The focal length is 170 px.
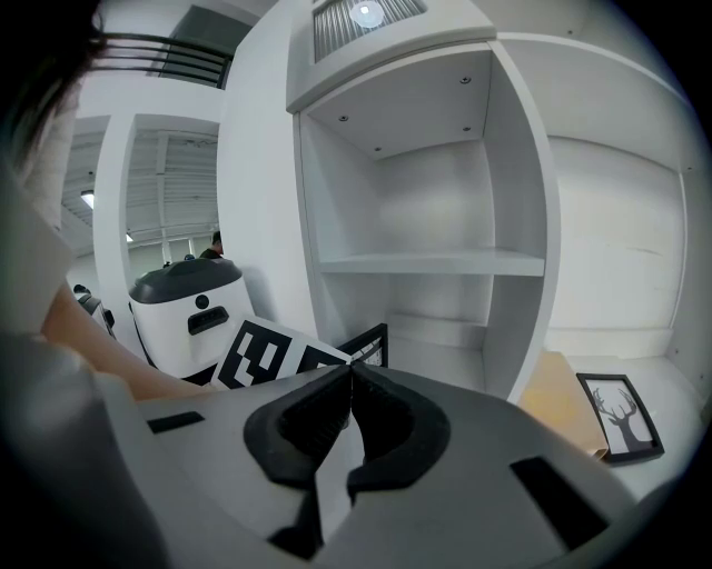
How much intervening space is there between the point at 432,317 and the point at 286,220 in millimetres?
626

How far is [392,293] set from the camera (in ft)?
1.51

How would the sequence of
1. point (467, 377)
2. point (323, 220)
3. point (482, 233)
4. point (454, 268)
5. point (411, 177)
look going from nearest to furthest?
point (454, 268) < point (323, 220) < point (467, 377) < point (482, 233) < point (411, 177)

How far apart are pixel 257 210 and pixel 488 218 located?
0.92 m

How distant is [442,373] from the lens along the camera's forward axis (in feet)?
0.97

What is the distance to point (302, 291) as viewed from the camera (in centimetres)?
67.0

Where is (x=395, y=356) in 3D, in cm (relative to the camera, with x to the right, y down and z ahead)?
(9.5, 17.7, 37.6)

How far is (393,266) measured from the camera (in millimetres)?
177

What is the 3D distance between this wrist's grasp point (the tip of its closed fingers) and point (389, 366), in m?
0.28

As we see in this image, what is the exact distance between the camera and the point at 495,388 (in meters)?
0.18

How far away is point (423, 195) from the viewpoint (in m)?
0.34

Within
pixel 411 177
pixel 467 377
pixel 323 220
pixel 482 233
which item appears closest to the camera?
pixel 323 220

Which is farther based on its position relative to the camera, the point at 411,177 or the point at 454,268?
the point at 411,177

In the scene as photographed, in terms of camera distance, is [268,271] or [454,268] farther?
[268,271]

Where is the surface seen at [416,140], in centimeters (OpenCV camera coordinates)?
(12.6, -29.3, 27.4)

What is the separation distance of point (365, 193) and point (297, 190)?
0.534 feet

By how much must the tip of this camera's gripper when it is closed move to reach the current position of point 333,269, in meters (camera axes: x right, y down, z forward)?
(-0.023, -0.070, 0.116)

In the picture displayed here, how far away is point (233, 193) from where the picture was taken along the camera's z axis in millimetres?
873

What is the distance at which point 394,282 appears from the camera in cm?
44.9

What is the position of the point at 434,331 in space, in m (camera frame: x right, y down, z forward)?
(0.202, 0.127, 0.397)

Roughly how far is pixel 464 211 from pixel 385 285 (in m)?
0.26

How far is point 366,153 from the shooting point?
12.83 inches

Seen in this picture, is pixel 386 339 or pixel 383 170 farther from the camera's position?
pixel 383 170

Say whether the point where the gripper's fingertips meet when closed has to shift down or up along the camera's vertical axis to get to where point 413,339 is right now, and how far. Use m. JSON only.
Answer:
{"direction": "down", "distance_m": 0.103}

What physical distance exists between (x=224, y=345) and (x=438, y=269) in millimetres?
799

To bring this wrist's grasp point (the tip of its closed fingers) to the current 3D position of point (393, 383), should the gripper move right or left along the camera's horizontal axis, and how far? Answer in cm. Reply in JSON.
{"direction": "right", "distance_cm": 2.7}

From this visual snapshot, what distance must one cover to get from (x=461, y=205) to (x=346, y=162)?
0.25 meters
